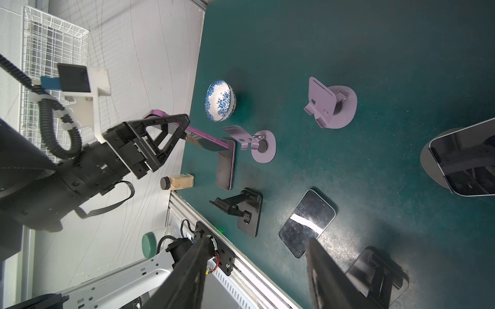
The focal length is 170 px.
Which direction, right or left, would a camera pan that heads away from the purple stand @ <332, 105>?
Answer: left
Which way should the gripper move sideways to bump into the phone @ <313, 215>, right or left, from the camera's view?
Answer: right
